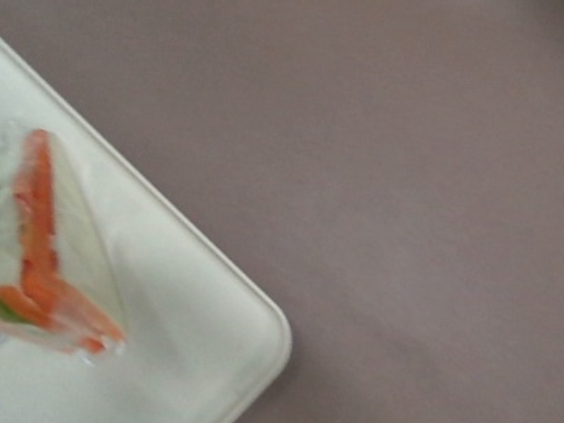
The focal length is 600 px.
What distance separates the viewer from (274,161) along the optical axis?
17.14 inches

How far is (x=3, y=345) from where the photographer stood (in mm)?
421

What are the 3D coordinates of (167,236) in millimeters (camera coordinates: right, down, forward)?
(-77, 18, 428)

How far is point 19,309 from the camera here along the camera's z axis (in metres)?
0.32

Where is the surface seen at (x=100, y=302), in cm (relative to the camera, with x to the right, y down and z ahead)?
(-10.9, 5.6, 38.1)

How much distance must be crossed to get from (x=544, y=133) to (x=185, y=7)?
281 mm

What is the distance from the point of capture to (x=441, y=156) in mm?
438

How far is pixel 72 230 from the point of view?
0.38m

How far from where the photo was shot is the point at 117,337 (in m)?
0.41

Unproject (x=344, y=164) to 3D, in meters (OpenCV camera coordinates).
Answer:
(0.046, -0.034, 0.436)

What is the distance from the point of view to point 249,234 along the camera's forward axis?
431 millimetres

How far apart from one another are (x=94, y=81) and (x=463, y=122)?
265 mm

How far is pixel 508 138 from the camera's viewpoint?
44.0 cm

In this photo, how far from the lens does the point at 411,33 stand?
0.44 m

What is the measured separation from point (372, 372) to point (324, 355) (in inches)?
1.47

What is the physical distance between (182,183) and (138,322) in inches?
3.94

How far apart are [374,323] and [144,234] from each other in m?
0.17

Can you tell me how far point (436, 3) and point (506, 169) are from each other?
0.14m
